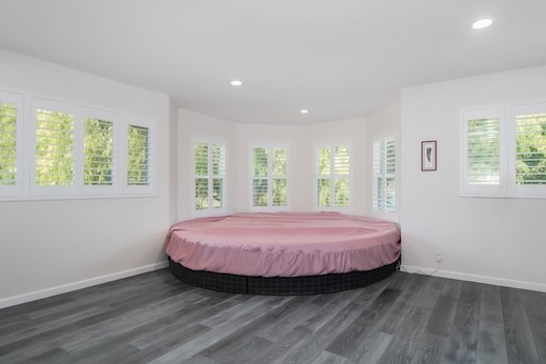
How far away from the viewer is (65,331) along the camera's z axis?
241 cm

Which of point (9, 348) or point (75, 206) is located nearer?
point (9, 348)

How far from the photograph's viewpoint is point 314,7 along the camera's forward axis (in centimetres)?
206

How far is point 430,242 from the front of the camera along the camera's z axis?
142 inches

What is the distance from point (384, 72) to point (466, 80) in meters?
1.10

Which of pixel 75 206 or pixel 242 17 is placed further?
pixel 75 206

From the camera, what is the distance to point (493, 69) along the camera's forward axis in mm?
3109

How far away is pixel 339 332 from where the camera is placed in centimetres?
230

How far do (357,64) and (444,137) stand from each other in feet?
5.01

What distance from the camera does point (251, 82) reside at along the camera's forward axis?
11.8 feet

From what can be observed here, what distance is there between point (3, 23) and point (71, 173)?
4.78ft

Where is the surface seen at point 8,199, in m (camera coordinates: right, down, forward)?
(-2.48, 0.16, 2.91)

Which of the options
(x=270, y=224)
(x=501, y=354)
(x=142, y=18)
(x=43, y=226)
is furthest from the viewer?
(x=270, y=224)

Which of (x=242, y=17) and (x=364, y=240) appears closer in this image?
(x=242, y=17)

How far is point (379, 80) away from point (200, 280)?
10.4 ft

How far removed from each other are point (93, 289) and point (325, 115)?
423cm

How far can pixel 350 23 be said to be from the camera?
2244 millimetres

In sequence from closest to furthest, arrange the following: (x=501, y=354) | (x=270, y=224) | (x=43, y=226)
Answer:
(x=501, y=354), (x=43, y=226), (x=270, y=224)

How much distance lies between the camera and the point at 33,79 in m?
3.07

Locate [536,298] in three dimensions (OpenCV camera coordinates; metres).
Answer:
(2.70, 1.19, 2.83)

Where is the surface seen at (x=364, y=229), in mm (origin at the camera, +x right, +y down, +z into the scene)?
(1242, 643, 3856)

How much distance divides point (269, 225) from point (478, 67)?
3.22m

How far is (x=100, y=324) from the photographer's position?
253 centimetres
